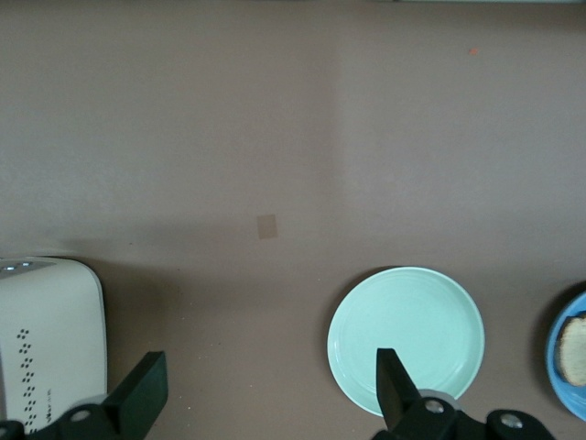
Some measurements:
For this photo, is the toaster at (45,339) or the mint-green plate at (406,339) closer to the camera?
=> toaster
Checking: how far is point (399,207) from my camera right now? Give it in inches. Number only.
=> 18.0
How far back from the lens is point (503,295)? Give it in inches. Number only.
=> 18.4
